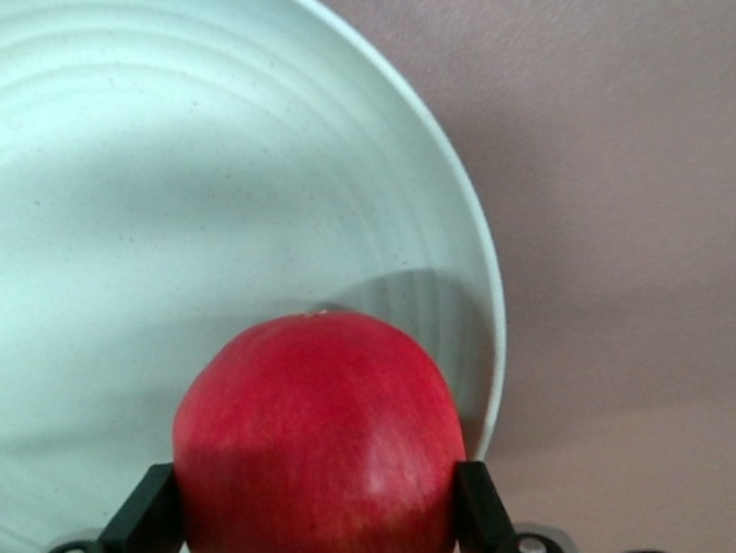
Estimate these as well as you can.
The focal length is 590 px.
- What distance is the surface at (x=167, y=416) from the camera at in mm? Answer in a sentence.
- I'd say 188 mm.
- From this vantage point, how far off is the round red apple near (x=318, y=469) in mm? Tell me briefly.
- Roughly 121 mm from the viewpoint.
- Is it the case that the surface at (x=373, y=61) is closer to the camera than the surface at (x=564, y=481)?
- yes
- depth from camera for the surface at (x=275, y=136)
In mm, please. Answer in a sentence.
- It's roughly 164 mm from the lens.
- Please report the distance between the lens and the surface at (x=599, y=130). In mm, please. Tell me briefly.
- 169 mm.
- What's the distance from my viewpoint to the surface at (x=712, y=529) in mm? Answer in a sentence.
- I'd say 204 mm.
